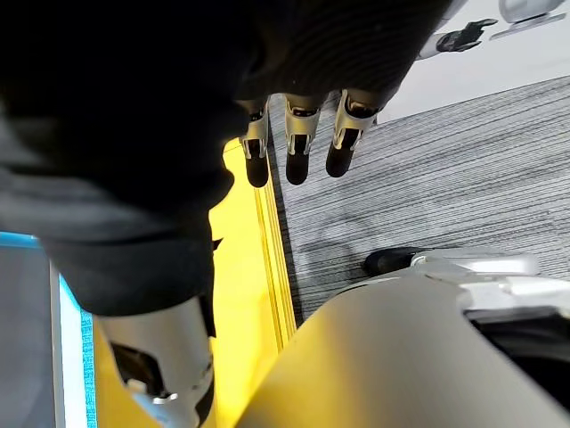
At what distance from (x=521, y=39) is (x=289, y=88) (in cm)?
51.6

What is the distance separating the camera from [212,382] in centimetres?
8.1

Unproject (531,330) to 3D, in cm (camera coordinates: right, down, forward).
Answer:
(9.5, 3.9, 9.8)

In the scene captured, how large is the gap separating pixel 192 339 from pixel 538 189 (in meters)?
0.61

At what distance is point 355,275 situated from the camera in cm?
56.4

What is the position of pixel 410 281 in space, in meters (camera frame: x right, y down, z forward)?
(0.058, 0.024, 0.116)

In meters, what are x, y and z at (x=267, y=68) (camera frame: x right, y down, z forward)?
(-0.002, -0.037, 0.062)

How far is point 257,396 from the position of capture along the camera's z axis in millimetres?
85

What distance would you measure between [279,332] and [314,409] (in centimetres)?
37.2

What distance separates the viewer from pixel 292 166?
0.17 m

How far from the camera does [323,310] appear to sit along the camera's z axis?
113 mm

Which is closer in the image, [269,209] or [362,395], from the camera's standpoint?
[362,395]

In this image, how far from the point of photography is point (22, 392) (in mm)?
626

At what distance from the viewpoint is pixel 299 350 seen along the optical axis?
9.4 centimetres

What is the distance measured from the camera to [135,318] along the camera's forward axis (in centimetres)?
6.1

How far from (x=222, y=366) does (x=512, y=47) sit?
26.45 inches

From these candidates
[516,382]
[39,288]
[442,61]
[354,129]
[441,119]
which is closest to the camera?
[516,382]

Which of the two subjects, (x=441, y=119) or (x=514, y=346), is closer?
(x=514, y=346)

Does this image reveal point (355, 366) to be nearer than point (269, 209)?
Yes

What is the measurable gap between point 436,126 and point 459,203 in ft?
0.52

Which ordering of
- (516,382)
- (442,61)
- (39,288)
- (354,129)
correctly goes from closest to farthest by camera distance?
(516,382), (354,129), (442,61), (39,288)

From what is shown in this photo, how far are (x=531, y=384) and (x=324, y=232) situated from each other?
53.0 centimetres

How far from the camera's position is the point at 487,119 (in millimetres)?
490
